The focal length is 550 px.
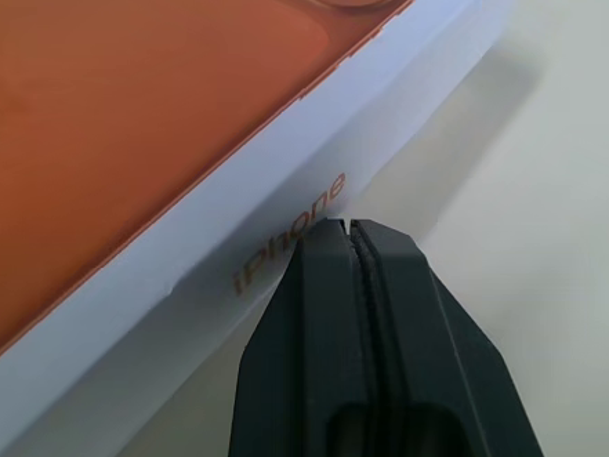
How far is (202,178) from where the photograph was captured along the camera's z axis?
0.080m

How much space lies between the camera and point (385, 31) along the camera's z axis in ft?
0.349

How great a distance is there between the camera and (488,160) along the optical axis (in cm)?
14.5

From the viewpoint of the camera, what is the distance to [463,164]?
144 mm

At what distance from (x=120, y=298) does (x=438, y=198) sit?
90 millimetres

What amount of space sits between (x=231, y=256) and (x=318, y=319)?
0.064 feet

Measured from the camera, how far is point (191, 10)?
0.342 ft

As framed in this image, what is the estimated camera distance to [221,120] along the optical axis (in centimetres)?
8.7

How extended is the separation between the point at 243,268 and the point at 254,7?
0.174 ft

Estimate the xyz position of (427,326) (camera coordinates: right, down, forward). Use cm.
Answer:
(1.5, 1.2, 6.5)

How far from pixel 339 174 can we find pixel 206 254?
0.107ft

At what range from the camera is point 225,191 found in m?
0.079

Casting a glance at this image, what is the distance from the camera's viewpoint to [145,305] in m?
0.070

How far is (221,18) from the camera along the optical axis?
103 millimetres

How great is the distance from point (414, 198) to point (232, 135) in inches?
2.57

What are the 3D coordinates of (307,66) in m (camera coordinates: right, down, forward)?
(0.000, -0.029, 0.096)

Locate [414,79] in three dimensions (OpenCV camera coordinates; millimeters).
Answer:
(22, -30, 107)

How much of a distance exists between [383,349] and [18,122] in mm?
67

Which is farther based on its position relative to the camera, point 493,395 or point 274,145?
point 274,145

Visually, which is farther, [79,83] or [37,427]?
[79,83]
